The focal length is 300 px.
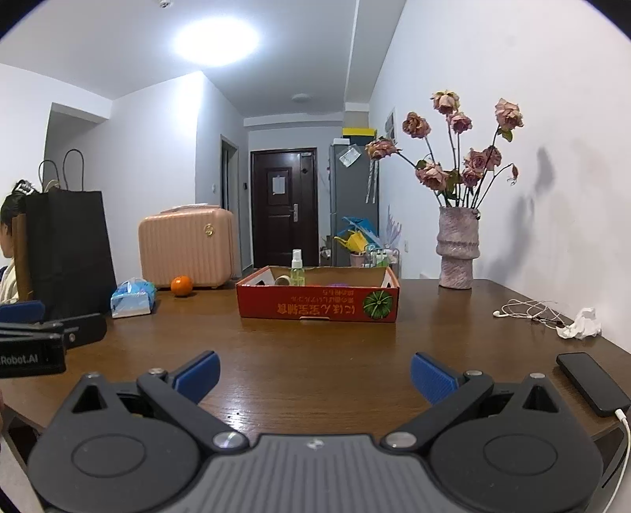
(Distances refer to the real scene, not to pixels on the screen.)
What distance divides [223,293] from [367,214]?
9.083ft

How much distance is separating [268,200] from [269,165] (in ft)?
2.069

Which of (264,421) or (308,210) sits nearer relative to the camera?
(264,421)

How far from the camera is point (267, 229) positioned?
5105 mm

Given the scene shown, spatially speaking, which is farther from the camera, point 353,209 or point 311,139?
point 311,139

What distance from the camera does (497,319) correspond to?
1.798 feet

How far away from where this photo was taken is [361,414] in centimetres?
29.7

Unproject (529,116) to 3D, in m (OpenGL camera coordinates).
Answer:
(0.611, 0.479, -0.572)

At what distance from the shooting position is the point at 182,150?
106.57 inches

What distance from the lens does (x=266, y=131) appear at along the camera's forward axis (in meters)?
4.666

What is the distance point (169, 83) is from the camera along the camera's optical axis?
2.516 metres

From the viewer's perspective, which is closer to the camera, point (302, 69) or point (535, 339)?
point (535, 339)

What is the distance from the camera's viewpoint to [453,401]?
0.075 metres

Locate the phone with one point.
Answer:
[594,384]

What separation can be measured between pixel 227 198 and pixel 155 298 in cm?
374.4

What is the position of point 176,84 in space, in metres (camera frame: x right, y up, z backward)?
(-1.608, 2.283, -2.525)

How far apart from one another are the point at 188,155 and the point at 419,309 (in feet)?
9.812

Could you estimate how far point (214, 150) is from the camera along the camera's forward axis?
3.246 meters
